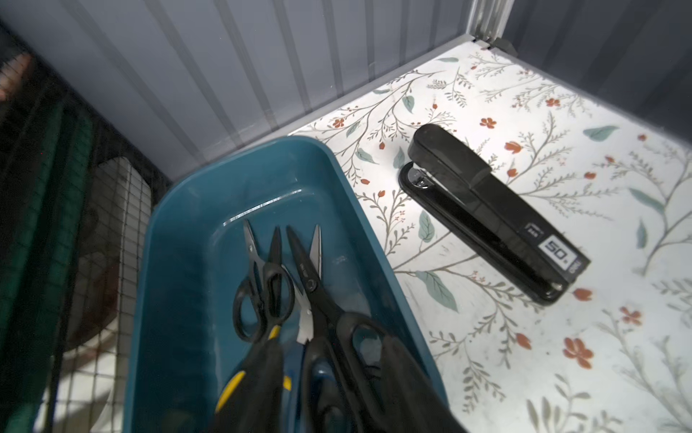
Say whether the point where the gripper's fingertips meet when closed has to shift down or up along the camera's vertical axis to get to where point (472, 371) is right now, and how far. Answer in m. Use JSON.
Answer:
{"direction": "down", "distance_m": 0.052}

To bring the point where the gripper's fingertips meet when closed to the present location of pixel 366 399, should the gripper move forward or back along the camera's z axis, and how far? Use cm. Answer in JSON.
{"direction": "back", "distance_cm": 2.9}

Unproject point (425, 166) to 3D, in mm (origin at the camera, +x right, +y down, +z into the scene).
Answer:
(76, -37, 208)

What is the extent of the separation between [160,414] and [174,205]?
0.452 feet

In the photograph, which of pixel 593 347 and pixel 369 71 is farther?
pixel 369 71

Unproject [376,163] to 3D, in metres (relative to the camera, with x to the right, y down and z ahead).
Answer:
(0.046, -0.052, 0.275)

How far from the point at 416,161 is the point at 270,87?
0.23m

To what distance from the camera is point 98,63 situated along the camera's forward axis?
0.24 meters

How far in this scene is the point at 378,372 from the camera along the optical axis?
0.16 metres

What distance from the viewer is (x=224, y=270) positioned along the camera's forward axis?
0.24 meters

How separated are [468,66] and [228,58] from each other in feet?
1.02

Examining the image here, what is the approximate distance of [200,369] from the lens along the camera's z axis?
178 millimetres

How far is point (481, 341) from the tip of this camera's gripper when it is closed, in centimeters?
13.4

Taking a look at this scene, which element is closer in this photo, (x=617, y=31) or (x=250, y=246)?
(x=250, y=246)

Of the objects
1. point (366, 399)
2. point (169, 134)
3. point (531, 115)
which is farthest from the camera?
point (169, 134)

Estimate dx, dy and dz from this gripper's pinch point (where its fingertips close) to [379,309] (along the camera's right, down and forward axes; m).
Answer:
(0.029, 0.019, 0.095)

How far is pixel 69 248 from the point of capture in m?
0.16

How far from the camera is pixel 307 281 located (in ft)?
0.67

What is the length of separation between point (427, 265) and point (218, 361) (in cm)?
18.7

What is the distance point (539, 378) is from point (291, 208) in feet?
0.77

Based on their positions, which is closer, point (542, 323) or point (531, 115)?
point (542, 323)

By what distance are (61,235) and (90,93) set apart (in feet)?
0.56

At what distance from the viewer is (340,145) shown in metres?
0.30

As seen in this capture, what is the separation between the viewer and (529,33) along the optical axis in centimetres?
35.8

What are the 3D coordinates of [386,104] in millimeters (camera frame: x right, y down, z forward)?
(66, -134, 322)

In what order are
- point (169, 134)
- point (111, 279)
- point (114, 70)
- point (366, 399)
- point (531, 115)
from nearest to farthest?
point (366, 399)
point (111, 279)
point (114, 70)
point (531, 115)
point (169, 134)

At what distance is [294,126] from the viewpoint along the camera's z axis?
0.34 metres
